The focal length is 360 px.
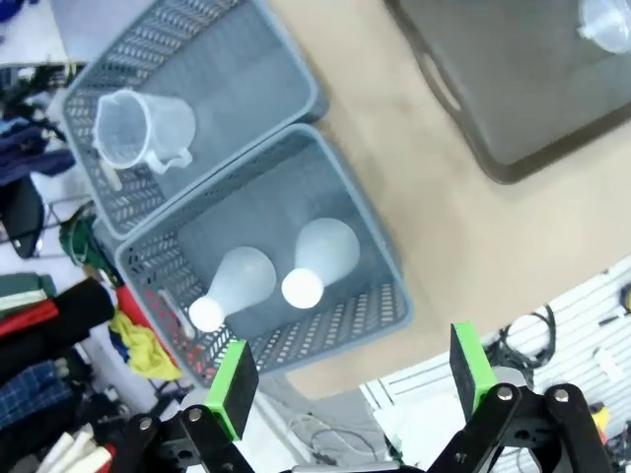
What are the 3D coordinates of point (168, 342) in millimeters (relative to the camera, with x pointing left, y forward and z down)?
(194, 425, 130)

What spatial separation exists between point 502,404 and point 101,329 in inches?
89.58

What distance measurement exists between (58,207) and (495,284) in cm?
199.1

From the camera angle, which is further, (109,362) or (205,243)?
(109,362)

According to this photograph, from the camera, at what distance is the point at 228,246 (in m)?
0.504

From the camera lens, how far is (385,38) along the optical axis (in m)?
0.385

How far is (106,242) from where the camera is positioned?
57.68 inches

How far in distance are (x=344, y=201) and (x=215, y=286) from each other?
190 mm

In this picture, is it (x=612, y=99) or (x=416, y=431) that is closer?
(x=612, y=99)

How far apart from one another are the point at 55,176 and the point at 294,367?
1942 millimetres

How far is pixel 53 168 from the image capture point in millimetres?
1394

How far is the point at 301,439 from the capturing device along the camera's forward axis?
176.7cm

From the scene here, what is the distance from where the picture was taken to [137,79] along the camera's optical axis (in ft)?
1.443

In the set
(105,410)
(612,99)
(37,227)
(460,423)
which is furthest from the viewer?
(105,410)

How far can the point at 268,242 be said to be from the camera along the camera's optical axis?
1.596 feet

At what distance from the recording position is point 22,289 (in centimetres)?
87.2

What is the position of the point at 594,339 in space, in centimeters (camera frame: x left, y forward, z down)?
(-55.3, 54.5, 19.5)

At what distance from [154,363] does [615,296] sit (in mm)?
1677

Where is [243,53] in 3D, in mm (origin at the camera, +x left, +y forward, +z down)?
(98, 420, -248)

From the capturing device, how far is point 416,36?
1.195ft

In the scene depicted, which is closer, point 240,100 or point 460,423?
point 240,100

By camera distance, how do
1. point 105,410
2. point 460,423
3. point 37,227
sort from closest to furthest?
point 460,423 < point 37,227 < point 105,410

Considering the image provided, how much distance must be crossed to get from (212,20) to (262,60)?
101mm
